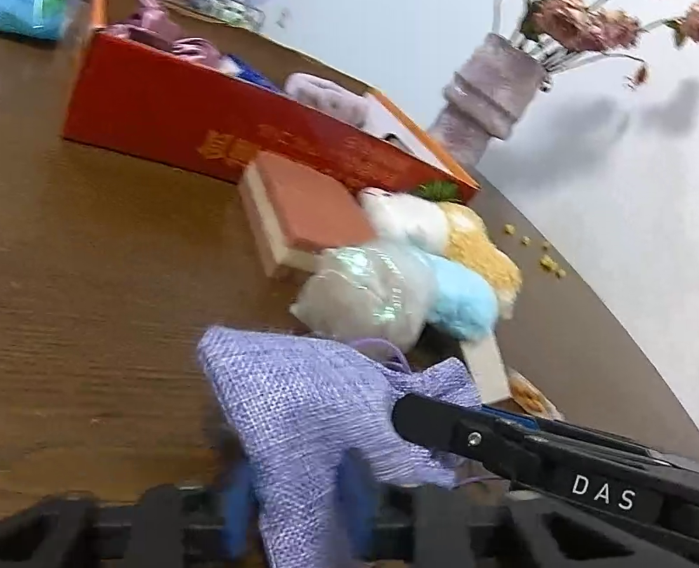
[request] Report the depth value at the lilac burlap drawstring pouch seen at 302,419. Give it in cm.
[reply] about 14.9cm
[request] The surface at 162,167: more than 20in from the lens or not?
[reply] no
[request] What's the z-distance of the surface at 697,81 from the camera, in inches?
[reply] about 28.0in
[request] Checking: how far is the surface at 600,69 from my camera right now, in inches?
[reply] about 34.1in
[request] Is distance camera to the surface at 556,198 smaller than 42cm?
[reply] no
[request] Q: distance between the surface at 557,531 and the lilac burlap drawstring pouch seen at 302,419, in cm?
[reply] about 8.4cm
